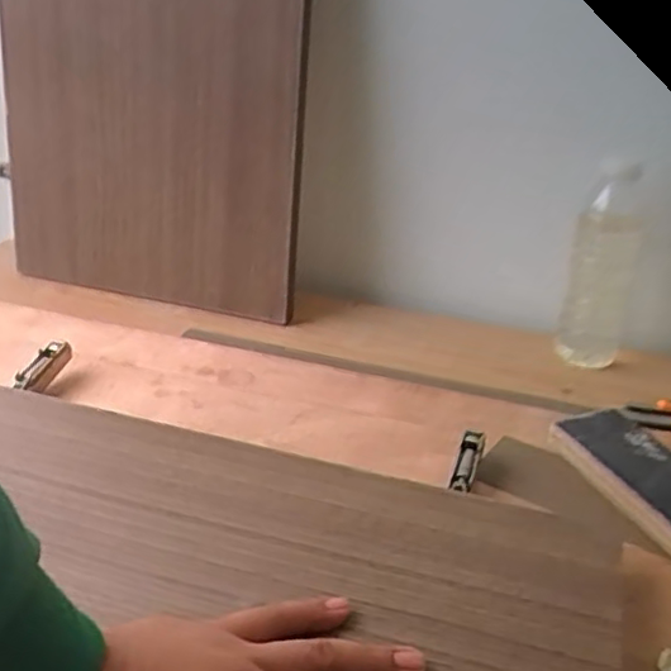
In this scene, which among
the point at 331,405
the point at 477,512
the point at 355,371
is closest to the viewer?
the point at 477,512

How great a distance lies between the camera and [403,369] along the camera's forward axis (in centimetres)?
66.7

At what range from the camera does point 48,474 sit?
0.467 m

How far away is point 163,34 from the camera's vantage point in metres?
0.673

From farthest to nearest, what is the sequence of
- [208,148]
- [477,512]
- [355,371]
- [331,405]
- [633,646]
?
1. [208,148]
2. [355,371]
3. [331,405]
4. [477,512]
5. [633,646]

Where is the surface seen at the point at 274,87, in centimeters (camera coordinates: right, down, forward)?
(-5.4, -21.9, 66.4)

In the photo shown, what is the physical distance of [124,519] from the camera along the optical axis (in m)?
0.440

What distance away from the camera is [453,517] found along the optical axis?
0.441 metres

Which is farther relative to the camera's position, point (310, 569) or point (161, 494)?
point (161, 494)

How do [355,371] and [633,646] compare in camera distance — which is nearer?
[633,646]

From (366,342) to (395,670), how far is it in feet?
1.281

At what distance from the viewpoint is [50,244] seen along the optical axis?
795 mm

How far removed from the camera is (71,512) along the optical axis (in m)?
0.443

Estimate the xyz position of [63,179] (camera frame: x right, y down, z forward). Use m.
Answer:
(-0.281, -0.162, 0.774)

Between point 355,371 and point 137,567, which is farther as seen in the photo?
point 355,371

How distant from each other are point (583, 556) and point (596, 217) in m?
0.294

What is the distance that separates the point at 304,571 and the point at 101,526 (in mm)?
123

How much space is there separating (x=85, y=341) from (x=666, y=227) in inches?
20.02

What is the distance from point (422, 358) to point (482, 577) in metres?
0.299

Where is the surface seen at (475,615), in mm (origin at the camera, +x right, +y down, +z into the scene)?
(72, 144, 385)

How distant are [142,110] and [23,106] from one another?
13.1cm

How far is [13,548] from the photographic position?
0.288 meters

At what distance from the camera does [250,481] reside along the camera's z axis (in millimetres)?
468
